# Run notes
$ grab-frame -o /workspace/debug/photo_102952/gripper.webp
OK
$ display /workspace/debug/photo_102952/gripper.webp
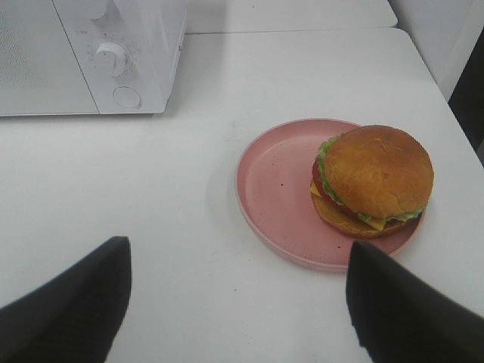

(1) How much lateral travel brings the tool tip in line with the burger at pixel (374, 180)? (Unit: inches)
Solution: Right by 4.6 inches
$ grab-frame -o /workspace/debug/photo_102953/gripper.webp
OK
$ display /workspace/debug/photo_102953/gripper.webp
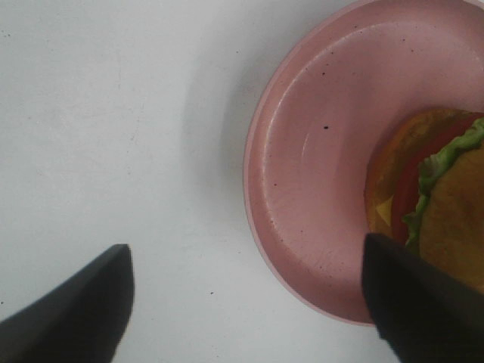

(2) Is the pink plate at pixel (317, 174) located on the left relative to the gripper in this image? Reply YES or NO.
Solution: NO
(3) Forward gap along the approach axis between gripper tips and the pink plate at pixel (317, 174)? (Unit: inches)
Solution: 4.6 inches
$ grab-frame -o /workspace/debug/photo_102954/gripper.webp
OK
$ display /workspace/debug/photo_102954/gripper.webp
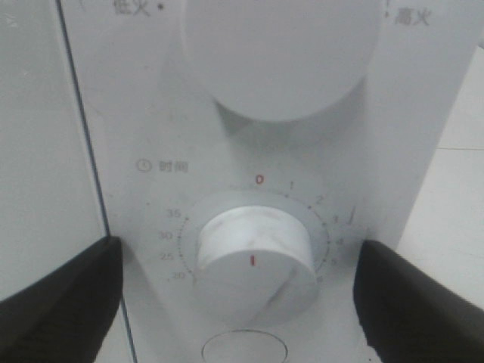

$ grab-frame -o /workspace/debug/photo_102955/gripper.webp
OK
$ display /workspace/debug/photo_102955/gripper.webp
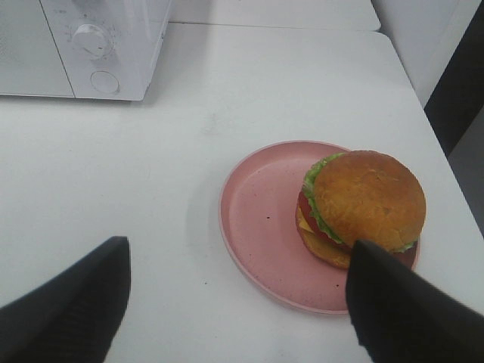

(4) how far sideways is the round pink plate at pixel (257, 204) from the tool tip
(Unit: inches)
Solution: Right by 0.9 inches
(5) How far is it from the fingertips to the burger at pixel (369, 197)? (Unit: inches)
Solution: 9.0 inches
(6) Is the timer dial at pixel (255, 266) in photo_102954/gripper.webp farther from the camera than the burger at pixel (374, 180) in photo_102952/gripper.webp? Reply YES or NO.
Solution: NO
